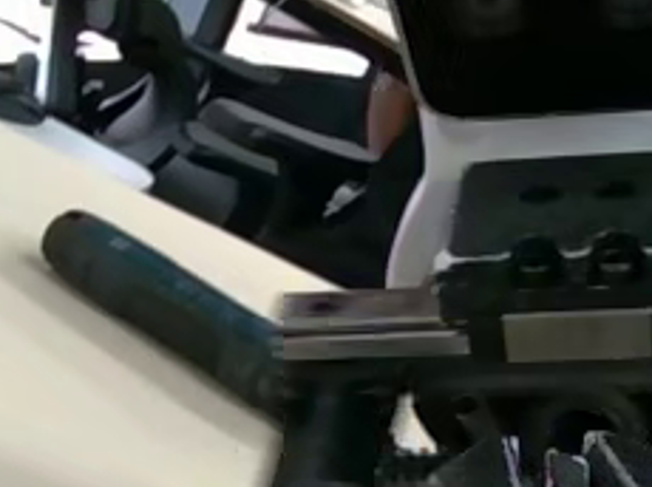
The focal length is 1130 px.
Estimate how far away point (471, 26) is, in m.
0.129
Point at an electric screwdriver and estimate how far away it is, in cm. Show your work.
Pixel: (160, 304)
Opposite edges: (149, 338), (191, 273)
Apparent size = √((191 − 149)² + (338 − 273)²) = 77 px
Real size ≈ 3.7 cm
Distance from the camera = focal length × real size ÷ apparent size = 1130 × 3.7 ÷ 77 = 54.3 cm
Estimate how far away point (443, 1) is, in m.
0.126
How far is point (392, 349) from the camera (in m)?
0.145
